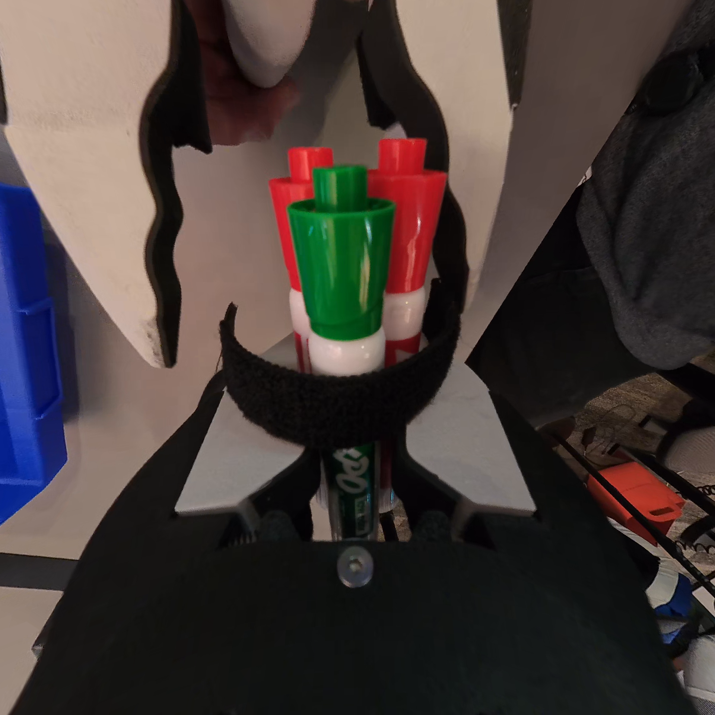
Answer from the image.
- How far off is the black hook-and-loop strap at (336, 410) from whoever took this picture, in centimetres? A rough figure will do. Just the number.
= 7
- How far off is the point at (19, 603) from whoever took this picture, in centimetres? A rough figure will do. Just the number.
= 43
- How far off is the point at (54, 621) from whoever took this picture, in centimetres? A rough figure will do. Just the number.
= 5
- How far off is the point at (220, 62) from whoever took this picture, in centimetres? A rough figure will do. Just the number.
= 11
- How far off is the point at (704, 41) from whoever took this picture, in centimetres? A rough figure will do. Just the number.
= 18
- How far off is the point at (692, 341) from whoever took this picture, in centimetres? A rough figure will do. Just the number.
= 34
